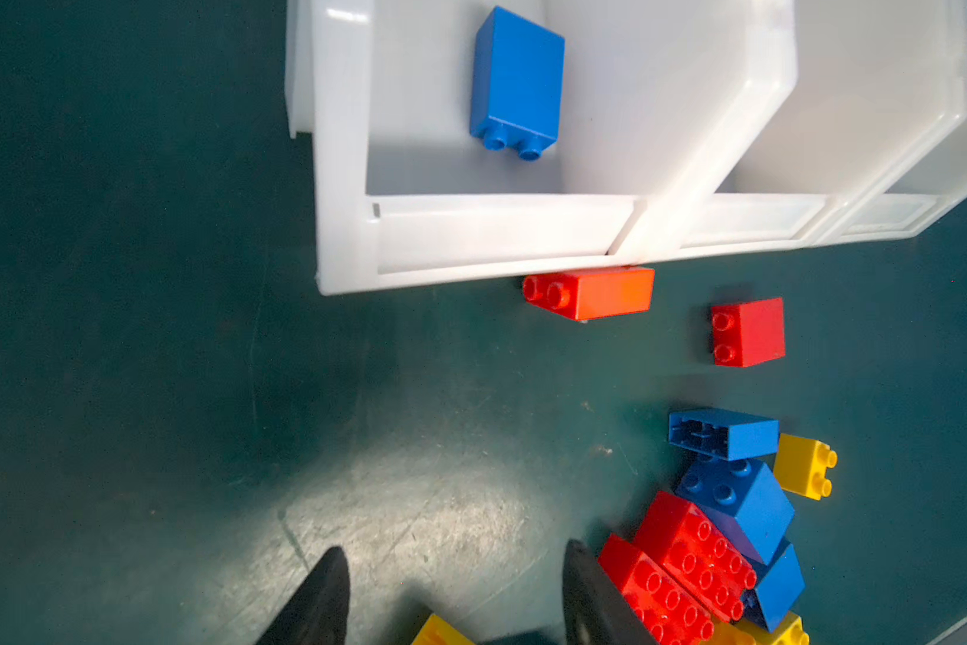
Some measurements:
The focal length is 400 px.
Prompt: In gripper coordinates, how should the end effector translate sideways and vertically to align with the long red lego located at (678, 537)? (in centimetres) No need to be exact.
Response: 11 cm to the right, 8 cm down.

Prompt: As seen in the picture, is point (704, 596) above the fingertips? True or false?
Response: False.

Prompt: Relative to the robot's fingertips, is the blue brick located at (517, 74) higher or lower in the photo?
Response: Higher.

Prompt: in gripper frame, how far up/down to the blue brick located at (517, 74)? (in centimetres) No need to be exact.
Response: 10 cm up.

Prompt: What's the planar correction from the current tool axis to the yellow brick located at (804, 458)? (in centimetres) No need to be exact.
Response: 21 cm to the right, 9 cm down.

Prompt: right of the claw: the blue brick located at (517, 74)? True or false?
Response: True.

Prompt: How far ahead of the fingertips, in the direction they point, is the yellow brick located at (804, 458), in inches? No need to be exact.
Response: 5 in.

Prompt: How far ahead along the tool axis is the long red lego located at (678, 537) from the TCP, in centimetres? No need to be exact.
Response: 6 cm.

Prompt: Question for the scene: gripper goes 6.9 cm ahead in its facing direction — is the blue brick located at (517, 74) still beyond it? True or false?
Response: True.

